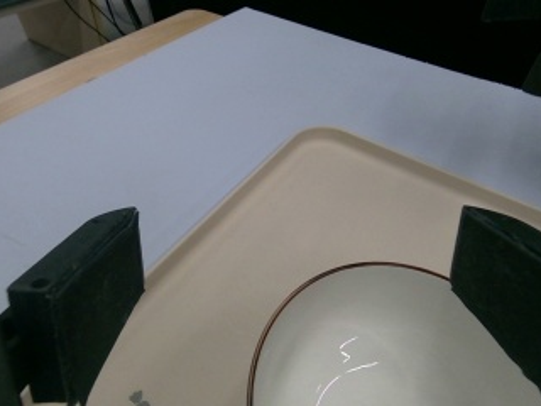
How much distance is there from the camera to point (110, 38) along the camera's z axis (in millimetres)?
1439

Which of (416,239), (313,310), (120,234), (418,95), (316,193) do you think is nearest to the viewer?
(120,234)

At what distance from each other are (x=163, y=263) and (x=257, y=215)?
0.247 ft

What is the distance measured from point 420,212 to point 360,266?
0.137 m

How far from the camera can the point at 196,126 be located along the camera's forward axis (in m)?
0.330

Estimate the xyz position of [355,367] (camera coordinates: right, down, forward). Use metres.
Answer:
(0.042, 0.081, 0.182)

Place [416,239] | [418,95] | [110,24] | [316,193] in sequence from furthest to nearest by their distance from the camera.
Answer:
[110,24], [418,95], [316,193], [416,239]

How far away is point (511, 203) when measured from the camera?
0.905 feet

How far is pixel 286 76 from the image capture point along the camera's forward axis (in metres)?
0.403

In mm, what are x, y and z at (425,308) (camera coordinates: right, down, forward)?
(68, 47, 164)

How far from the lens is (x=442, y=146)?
33.2 centimetres

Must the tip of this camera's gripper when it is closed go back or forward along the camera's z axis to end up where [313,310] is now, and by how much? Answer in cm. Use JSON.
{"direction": "forward", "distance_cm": 4.6}

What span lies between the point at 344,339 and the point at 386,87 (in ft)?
1.015

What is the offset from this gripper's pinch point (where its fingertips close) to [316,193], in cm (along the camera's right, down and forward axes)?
(2.9, -1.4, 16.7)

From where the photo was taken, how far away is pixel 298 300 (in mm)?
150

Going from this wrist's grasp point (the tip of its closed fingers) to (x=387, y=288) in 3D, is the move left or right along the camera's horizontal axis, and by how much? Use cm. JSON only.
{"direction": "right", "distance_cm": 4.6}

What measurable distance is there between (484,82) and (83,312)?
0.475 m

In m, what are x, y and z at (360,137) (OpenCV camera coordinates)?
(0.076, -0.055, 0.313)

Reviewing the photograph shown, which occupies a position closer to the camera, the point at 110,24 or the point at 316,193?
the point at 316,193

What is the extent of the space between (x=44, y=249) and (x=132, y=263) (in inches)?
7.35

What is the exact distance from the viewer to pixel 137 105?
0.346m

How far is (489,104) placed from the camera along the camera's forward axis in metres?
0.387

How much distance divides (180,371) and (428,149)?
0.882 feet

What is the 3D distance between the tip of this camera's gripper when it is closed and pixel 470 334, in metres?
0.100

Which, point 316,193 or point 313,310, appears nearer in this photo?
point 313,310

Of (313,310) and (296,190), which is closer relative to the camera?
(313,310)

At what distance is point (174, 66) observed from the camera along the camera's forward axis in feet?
1.318
